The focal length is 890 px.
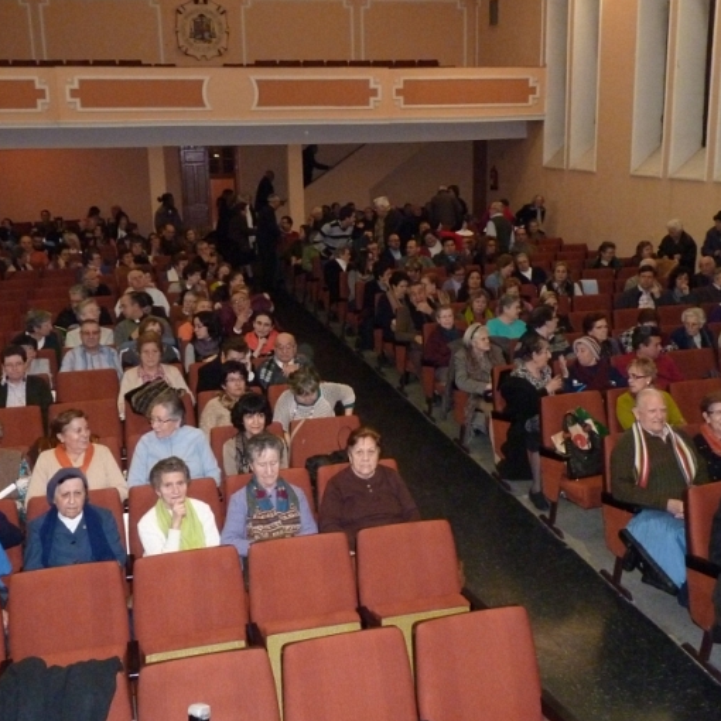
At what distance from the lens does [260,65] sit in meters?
13.3

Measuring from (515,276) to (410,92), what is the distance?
4.49m

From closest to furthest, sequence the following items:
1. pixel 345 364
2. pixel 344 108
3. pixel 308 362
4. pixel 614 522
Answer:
pixel 614 522 < pixel 308 362 < pixel 345 364 < pixel 344 108

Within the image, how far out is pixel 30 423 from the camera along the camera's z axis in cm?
500

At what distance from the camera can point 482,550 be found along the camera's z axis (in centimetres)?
477

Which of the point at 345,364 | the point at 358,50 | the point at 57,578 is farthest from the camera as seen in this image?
the point at 358,50

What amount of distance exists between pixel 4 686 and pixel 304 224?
433 inches

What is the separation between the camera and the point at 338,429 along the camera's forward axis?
4830mm

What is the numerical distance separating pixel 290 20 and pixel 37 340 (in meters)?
10.1

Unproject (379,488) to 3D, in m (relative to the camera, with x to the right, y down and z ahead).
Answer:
(0.08, 0.56, 3.95)

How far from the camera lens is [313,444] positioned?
4.81 m

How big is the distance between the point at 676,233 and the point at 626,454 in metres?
6.09

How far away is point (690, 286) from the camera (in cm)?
852

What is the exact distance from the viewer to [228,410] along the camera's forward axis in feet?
16.3

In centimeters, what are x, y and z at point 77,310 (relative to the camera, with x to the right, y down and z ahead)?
(-213, -38, 676)

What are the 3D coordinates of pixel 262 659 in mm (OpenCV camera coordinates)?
(-290, 883, 2656)

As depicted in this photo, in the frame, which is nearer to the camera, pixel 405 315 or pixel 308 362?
pixel 308 362

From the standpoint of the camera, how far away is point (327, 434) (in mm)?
4820

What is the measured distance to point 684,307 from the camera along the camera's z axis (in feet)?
24.2

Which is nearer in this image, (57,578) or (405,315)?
(57,578)

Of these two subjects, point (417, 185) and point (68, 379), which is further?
point (417, 185)

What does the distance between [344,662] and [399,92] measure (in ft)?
35.0

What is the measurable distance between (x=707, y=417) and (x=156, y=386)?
292 centimetres
